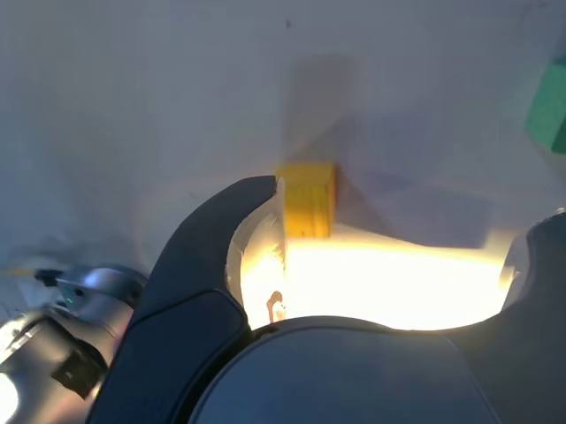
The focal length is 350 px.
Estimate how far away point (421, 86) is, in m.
0.215
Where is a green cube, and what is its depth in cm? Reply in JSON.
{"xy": [548, 110], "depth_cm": 19.3}
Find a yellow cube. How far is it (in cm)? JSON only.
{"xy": [307, 198], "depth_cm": 23.3}
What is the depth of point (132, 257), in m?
0.360
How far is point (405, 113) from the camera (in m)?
0.225
